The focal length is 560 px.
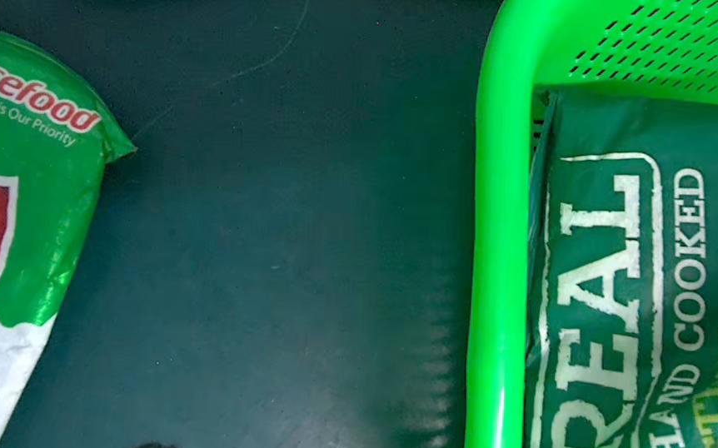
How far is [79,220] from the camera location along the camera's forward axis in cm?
20.5

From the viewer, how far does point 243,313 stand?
0.795 feet

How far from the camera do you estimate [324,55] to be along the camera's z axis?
245mm

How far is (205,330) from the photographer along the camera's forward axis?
9.47 inches

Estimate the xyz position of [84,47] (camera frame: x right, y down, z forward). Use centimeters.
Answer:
(-10.4, -6.5, 23.2)

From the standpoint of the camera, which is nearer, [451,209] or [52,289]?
[52,289]

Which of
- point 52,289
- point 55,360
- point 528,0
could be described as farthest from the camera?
point 55,360

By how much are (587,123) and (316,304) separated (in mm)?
138

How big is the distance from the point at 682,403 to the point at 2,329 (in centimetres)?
24.6

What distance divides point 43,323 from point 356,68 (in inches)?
5.67

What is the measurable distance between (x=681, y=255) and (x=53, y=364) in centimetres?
24.6

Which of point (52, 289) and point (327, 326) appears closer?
point (52, 289)

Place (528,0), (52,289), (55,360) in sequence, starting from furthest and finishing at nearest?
(55,360) > (52,289) > (528,0)

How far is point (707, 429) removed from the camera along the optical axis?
208mm

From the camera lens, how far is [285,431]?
245 millimetres

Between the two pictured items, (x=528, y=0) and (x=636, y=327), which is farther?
(x=636, y=327)

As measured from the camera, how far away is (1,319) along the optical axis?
0.682ft

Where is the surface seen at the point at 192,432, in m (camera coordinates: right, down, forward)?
(-0.062, 0.075, 0.240)

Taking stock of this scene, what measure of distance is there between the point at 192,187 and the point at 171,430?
0.088 metres

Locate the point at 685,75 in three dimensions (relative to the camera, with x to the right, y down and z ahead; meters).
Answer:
(0.153, -0.065, 0.237)

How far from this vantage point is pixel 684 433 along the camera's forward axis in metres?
0.212

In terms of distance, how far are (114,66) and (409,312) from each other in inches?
6.00

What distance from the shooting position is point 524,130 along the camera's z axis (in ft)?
0.527
